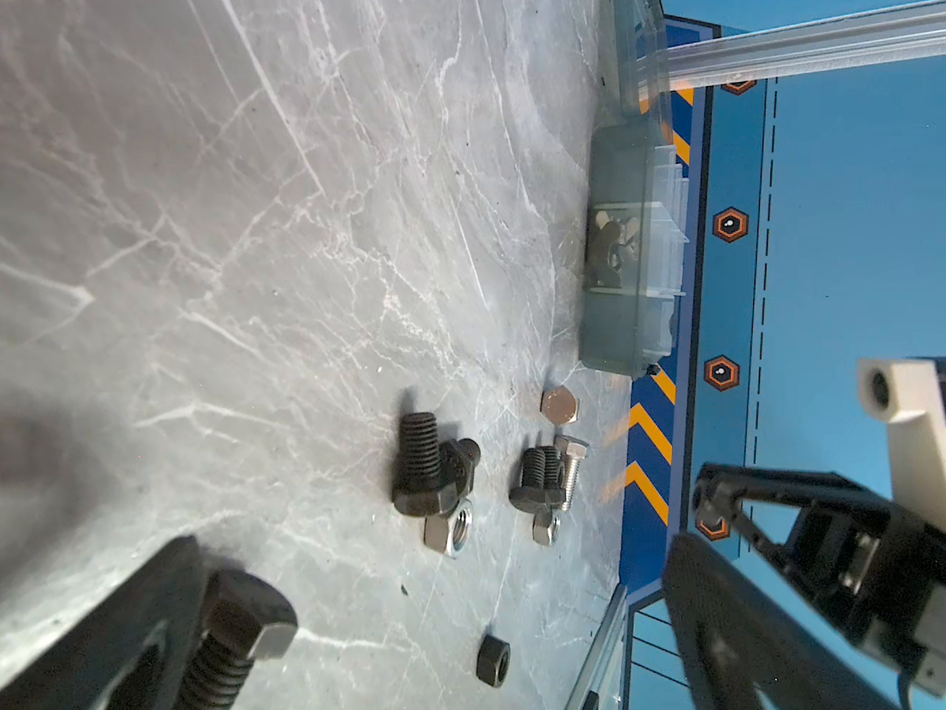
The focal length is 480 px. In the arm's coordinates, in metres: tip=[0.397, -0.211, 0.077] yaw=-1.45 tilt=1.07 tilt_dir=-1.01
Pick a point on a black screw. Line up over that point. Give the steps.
Black screw: at (233, 640)
Where the gripper would land: (226, 486)
Gap right in the picture ≈ -0.011 m
Gap up in the picture ≈ -0.025 m
Picture right, in the arm's axes = (cos(yaw), sin(yaw)) = (cos(-1.45), sin(-1.45)) = (0.121, -0.993)
Picture up, in the arm's axes = (-sin(yaw), cos(yaw)) = (0.993, 0.121)
Move = gap right × picture right + gap up × picture up = -0.011 × (0.121, -0.993) + (-0.025) × (0.993, 0.121) = (-0.026, 0.008) m
New position = tip + move = (0.397, -0.211) + (-0.026, 0.008) = (0.371, -0.203) m
Length of the move = √((-0.026)² + 0.008²) = 0.027 m
Already lined up (within 0.02 m)? 0.027 ≥ 0.02, so no
